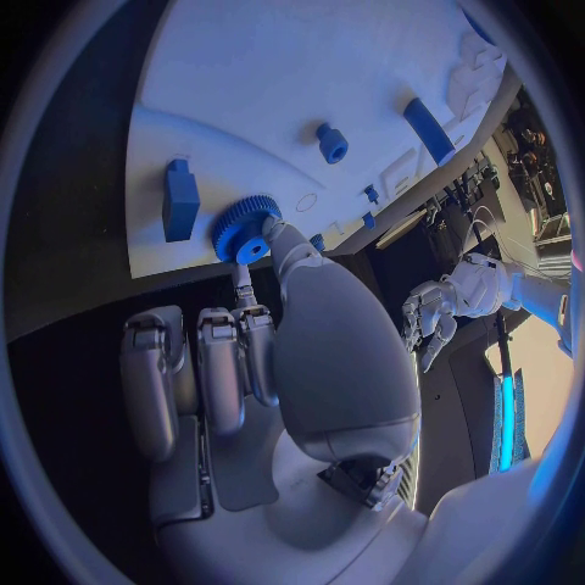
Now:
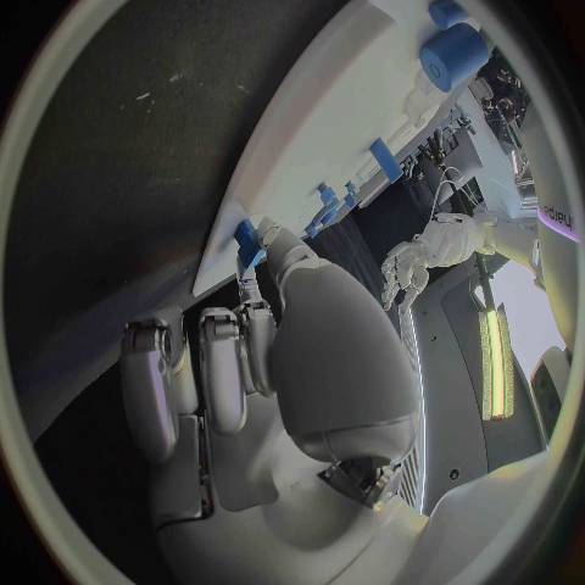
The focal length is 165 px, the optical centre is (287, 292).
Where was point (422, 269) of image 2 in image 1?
[449, 317]
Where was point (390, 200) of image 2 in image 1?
[408, 247]
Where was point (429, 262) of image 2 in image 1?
[458, 309]
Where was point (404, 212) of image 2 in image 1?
[420, 261]
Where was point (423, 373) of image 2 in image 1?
[422, 432]
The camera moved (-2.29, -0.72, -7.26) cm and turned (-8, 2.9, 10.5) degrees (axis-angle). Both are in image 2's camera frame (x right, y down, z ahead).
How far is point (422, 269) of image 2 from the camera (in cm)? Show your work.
Same point in image 1: (449, 317)
Lens distortion: too large to triangulate
Estimated depth ≈ 30.9 cm
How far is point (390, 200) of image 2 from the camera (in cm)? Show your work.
Same point in image 1: (408, 247)
Lens distortion: too large to triangulate
Estimated depth ≈ 201.5 cm
